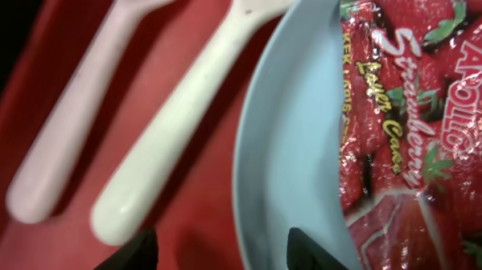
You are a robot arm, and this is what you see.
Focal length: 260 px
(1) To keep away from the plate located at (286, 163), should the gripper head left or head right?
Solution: Left
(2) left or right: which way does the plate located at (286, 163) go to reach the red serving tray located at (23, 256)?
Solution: Left
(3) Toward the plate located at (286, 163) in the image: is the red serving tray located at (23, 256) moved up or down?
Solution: Up
